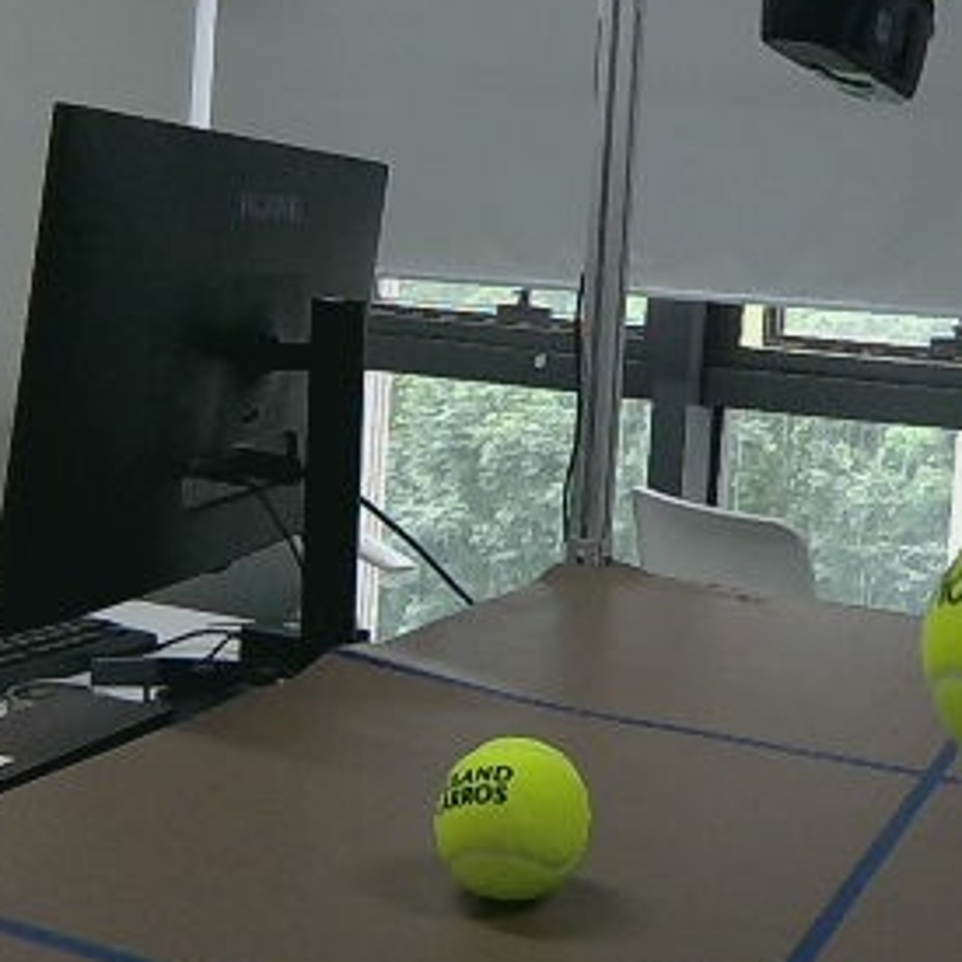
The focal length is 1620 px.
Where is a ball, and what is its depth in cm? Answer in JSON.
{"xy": [515, 795], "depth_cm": 69.4}
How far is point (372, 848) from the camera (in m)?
0.75
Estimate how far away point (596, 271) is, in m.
1.38
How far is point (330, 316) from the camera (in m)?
1.16
